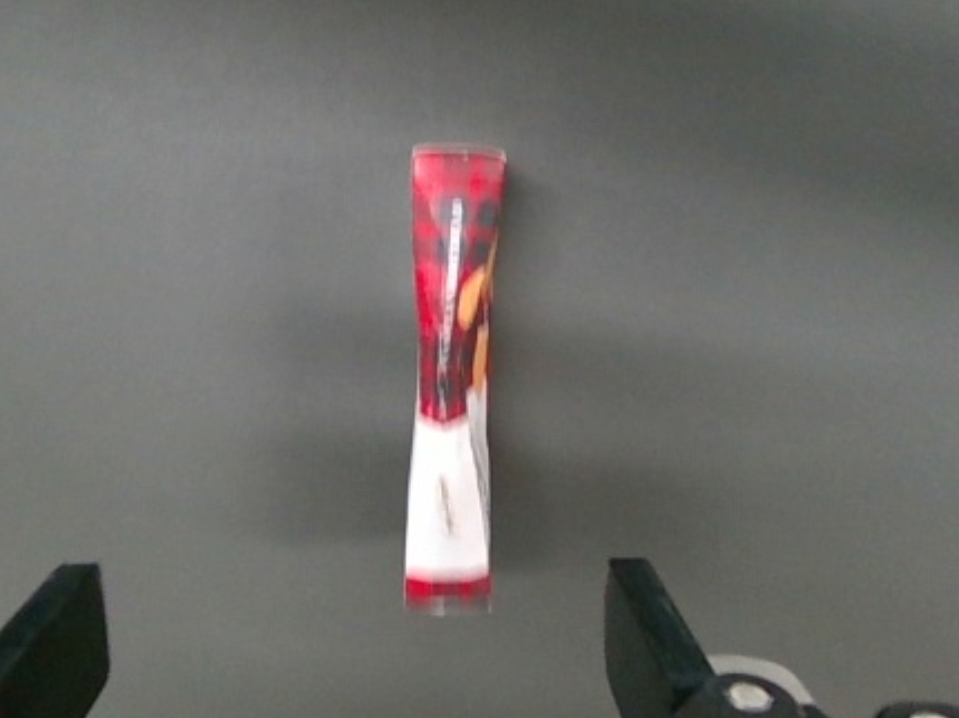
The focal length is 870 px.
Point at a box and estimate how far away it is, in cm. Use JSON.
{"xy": [451, 375], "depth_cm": 38.2}
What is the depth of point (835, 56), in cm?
46.8
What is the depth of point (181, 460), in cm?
50.2
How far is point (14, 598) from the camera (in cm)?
51.5
